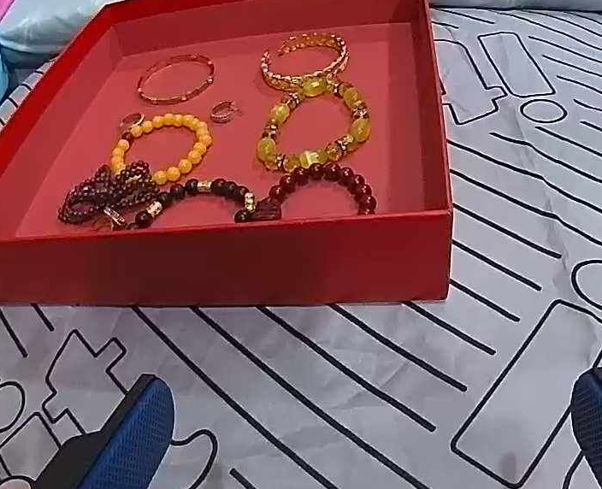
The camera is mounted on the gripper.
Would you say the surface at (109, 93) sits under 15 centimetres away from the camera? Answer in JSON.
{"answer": false}

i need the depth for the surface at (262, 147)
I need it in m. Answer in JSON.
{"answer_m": 0.275}

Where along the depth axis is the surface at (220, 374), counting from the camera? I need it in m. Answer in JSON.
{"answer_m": 0.202}

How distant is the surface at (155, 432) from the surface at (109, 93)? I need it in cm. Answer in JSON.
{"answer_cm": 31.6}

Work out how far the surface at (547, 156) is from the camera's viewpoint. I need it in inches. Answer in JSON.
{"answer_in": 9.6}

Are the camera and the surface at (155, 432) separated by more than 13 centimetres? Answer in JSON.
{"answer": false}

